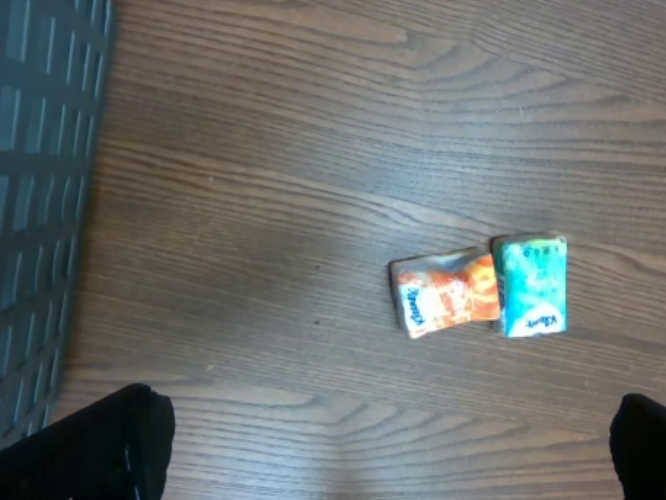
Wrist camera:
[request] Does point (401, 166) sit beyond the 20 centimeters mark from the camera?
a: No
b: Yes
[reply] b
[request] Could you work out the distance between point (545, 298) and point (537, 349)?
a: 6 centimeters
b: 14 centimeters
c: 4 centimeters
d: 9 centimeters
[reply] a
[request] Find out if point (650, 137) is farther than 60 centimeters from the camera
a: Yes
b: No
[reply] b
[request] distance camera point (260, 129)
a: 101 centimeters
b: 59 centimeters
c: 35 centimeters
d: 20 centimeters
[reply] c
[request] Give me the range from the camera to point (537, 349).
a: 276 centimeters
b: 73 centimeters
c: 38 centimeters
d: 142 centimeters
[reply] c
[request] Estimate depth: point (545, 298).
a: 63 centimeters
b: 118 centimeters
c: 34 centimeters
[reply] c
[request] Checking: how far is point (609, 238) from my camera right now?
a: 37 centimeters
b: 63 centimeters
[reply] a
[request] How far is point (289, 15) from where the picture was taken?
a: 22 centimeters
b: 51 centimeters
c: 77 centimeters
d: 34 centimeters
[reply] d
